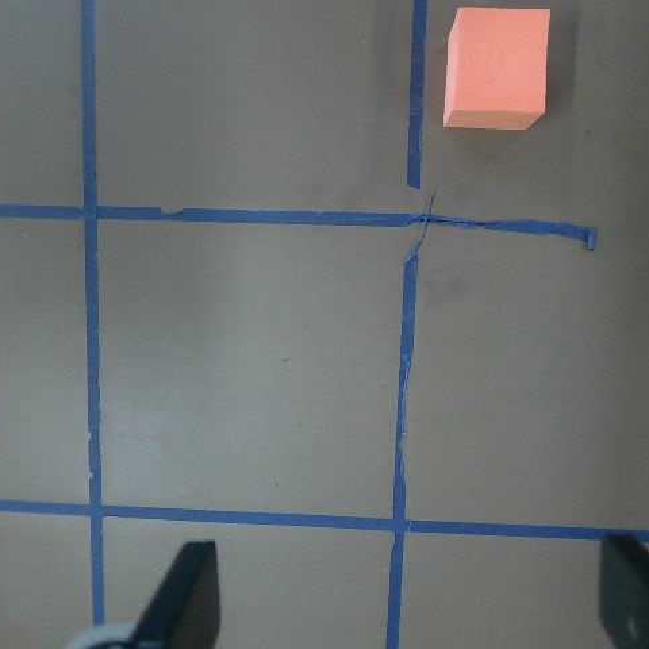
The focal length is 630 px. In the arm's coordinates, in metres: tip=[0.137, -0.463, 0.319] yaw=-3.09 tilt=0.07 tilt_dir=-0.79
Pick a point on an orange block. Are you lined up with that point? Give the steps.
Orange block: at (499, 66)
Spot straight below the gripper: (394, 372)
Offset right in the picture ≈ 0.069 m
Offset up in the picture ≈ 0.203 m
Picture right, in the arm's axes = (cos(yaw), sin(yaw)) = (cos(-3.09), sin(-3.09)) = (-0.999, -0.052)
Picture up, in the arm's axes = (-sin(yaw), cos(yaw)) = (0.052, -0.999)
Move = offset right × picture right + offset up × picture up = 0.069 × (-0.999, -0.052) + 0.203 × (0.052, -0.999) = (-0.058, -0.206) m
Goal = tip + move = (0.137, -0.463) + (-0.058, -0.206) = (0.079, -0.669) m
Distance to move = √((-0.058)² + (-0.206)²) = 0.214 m
Lined up (within 0.02 m)? 0.214 ≥ 0.02, so no
